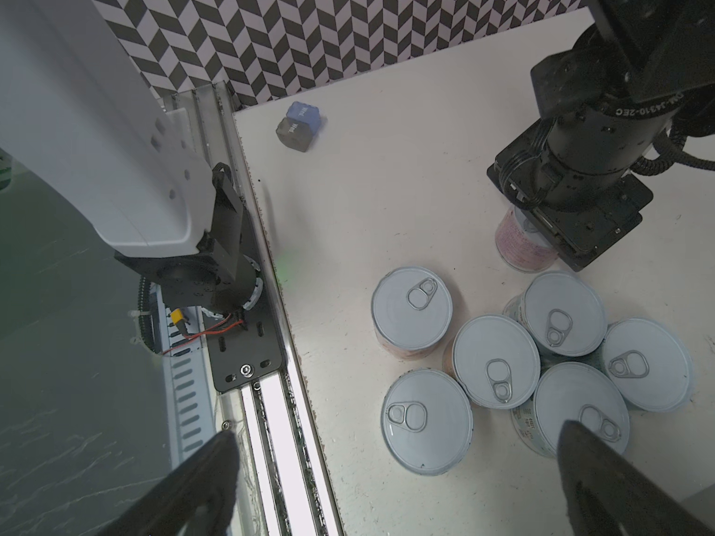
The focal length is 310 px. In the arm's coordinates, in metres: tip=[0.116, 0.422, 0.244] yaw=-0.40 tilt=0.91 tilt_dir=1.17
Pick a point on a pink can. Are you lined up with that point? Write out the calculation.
Pink can: pixel (520, 246)
Going straight down, the gripper lands at: (386, 437)
Offset right in the picture ≈ 0.139 m
Offset up in the picture ≈ 0.165 m
Picture right, in the arm's axes = (cos(yaw), sin(yaw)) = (cos(-0.40), sin(-0.40)) = (0.921, -0.389)
Picture up, in the arm's axes = (-sin(yaw), cos(yaw)) = (0.389, 0.921)
Move = offset right × picture right + offset up × picture up = 0.139 × (0.921, -0.389) + 0.165 × (0.389, 0.921) = (0.192, 0.098) m
New position = tip + move = (0.116, 0.422) + (0.192, 0.098) = (0.308, 0.520) m
Length of the move = √(0.192² + 0.098²) = 0.216 m
Lined up (within 0.02 m)? 0.216 ≥ 0.02, so no
